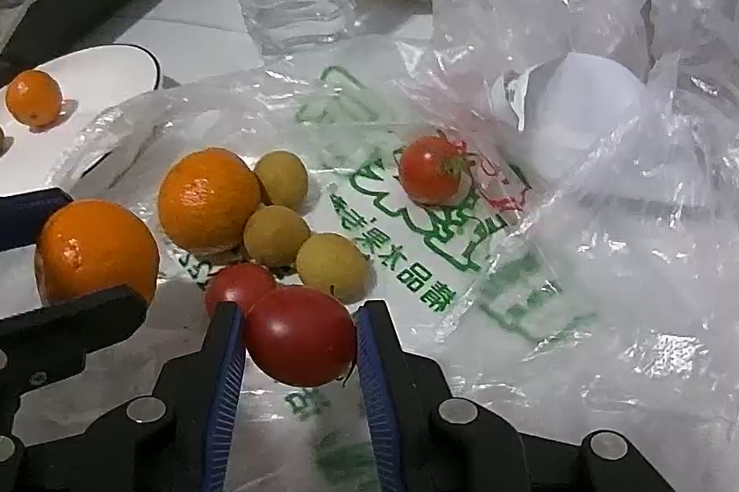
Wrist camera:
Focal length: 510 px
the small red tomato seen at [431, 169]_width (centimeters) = 2.9
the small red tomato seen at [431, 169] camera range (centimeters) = 20.2
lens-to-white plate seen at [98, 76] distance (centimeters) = 33.1
